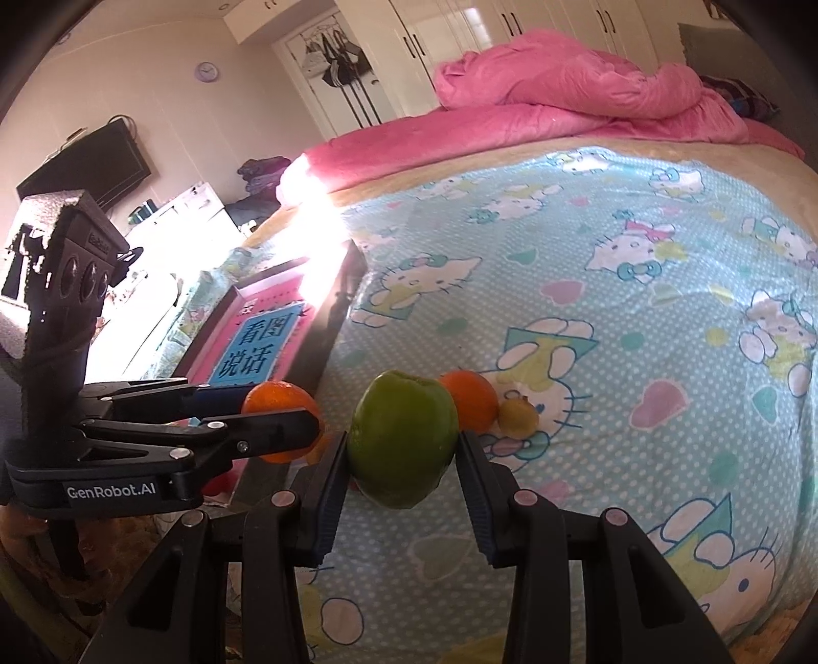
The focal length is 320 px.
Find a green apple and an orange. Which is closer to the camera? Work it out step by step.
Green apple: at (402, 441), depth ≈ 9.7 cm
Orange: at (473, 393), depth ≈ 16.1 cm
Compare the depths: 9.7 < 16.1
Closer: green apple
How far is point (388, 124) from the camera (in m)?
0.77
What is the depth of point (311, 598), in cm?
13.2
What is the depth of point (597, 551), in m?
0.06
